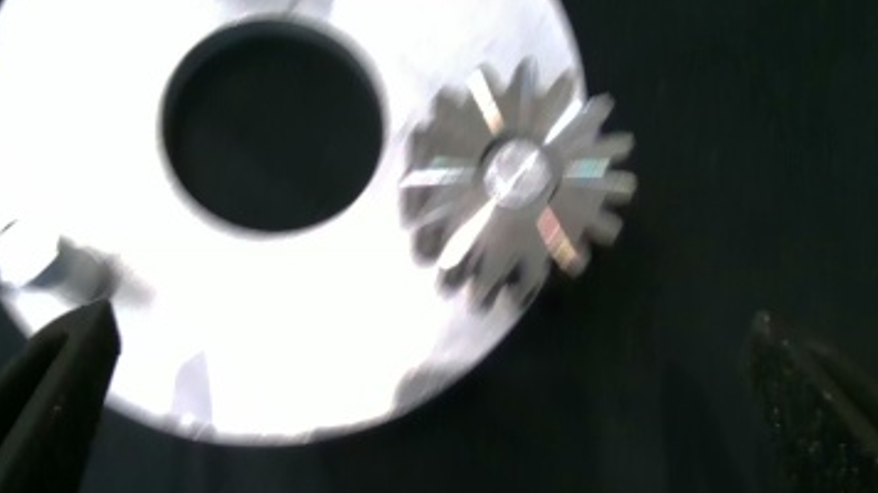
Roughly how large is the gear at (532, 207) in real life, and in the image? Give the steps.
Physical size ≈ 4.0 cm
Endpoints: (461, 87), (573, 275)
Apparent size = sqrt((573 - 461)^2 + (275 - 87)^2) = 219 px
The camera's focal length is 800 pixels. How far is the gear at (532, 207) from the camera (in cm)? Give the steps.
Distance from the camera = focal length * physical size / apparent size = 800 * 4.0 / 219 = 14.6 cm
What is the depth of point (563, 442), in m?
0.176
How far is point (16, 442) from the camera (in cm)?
9.1
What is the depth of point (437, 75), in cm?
17.5
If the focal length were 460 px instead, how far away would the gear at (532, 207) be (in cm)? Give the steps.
Distance from the camera = focal length * physical size / apparent size = 460 * 4.0 / 219 = 8.4 cm
